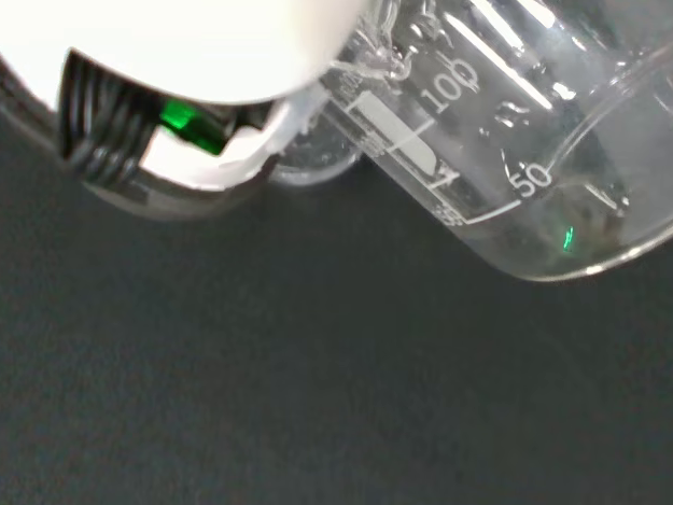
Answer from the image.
Operator: In the actual world, the spot at (376, 384) is how far from the spot at (192, 249)?
Robot: I'd say 9.3 cm.
Operator: So how far away from us is the spot at (376, 384) in this picture?
Robot: Estimated at 26.0 cm.
Operator: What depth does the camera see the spot at (165, 406) at?
Robot: The depth is 26.1 cm.
Operator: In this photo, does the spot at (366, 426) lie less than 11 cm from the point the shot was taken from? Write 1 for yes and 0 for no.
Robot: 0
